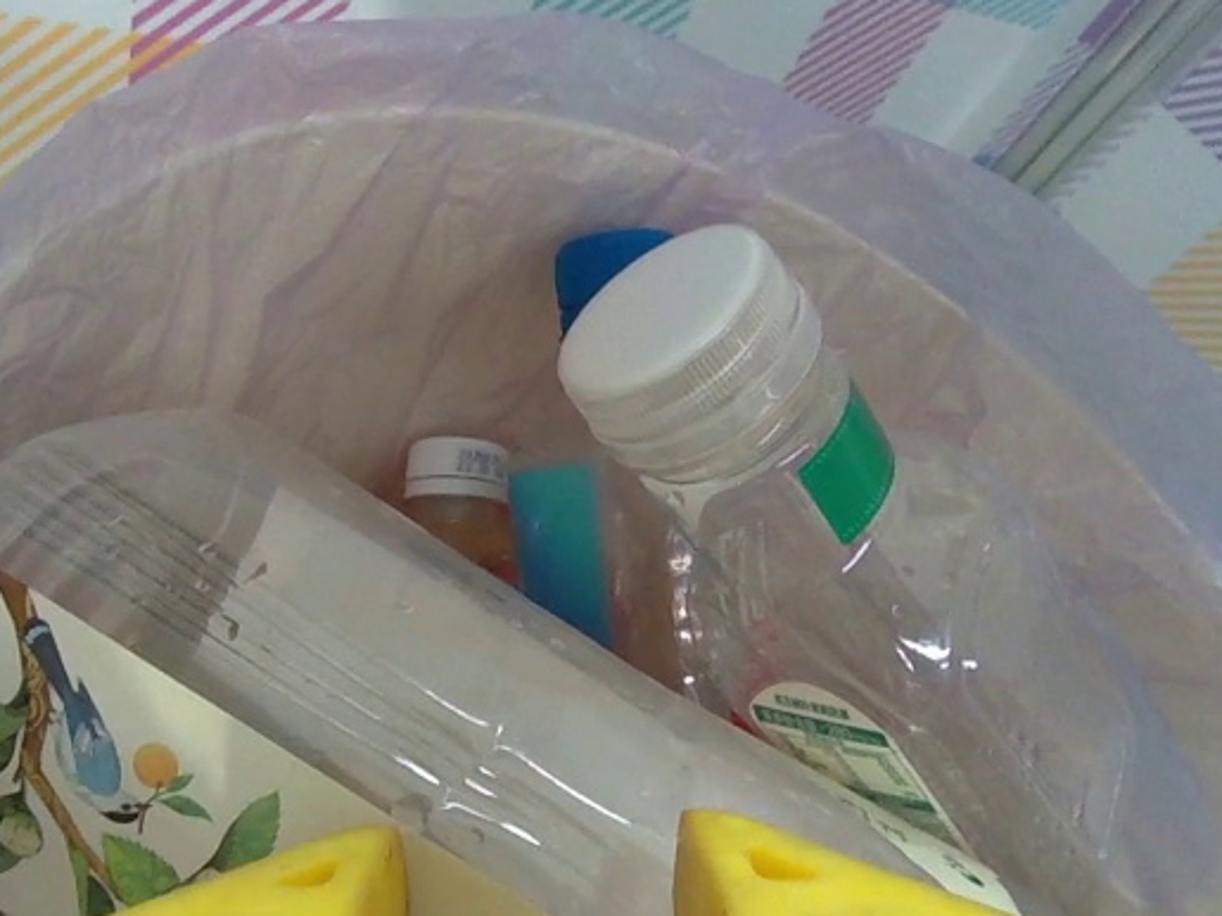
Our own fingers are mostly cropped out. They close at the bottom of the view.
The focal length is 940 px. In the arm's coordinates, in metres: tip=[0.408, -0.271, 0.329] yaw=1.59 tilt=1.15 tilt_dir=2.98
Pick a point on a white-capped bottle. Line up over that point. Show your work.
White-capped bottle: pixel (698, 342)
Going straight down, the gripper lands at: (502, 901)
Offset right in the image ~ 0.022 m
Offset up in the image ~ 0.077 m
Image right, in the arm's axes = (cos(yaw), sin(yaw)) = (cos(1.59), sin(1.59)) = (-0.019, 1.000)
Image up, in the arm's axes = (-sin(yaw), cos(yaw)) = (-1.000, -0.019)
Move = offset right * image right + offset up * image up = 0.022 * (-0.019, 1.000) + 0.077 * (-1.000, -0.019) = (-0.077, 0.021) m
Goal = tip + move = (0.408, -0.271) + (-0.077, 0.021) = (0.331, -0.250) m
Length of the move = sqrt((-0.077)**2 + 0.021**2) = 0.080 m
Lined up to begin with (within 0.02 m)? 0.080 >= 0.02, so no
